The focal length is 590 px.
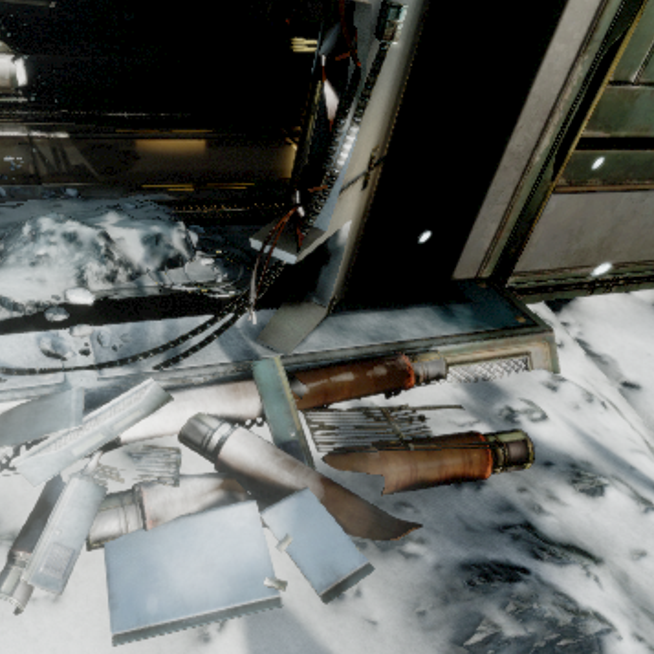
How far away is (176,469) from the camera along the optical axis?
2.99m

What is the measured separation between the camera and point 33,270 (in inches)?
154

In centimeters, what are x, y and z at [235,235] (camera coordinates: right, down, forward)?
(-83, -78, 514)

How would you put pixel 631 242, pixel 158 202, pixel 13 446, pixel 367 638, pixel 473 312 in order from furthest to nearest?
pixel 158 202 → pixel 631 242 → pixel 473 312 → pixel 13 446 → pixel 367 638

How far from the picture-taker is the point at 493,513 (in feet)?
11.2

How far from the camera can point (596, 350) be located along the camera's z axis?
17.8 feet

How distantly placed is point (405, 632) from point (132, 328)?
2436mm

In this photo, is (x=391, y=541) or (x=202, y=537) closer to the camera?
(x=202, y=537)

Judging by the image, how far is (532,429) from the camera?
4.12m

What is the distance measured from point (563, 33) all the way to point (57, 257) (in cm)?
368

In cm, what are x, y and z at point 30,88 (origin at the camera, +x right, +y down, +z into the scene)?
(-432, -344, 816)

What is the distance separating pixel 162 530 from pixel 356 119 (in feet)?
7.37

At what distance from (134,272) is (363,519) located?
2483 mm

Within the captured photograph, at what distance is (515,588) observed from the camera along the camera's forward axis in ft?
9.48

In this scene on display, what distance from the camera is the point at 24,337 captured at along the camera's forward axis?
348 cm

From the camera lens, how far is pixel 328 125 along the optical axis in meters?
2.92

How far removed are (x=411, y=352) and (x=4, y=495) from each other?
282 centimetres

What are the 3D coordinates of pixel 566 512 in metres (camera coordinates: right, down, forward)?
(1.31, 1.06, 3.49)

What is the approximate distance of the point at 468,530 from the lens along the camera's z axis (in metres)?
3.29

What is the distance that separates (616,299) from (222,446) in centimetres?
441

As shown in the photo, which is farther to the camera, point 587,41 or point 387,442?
point 587,41

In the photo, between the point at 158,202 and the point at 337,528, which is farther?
the point at 158,202

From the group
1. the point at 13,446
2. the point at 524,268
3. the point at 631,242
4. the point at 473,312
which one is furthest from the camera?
the point at 631,242
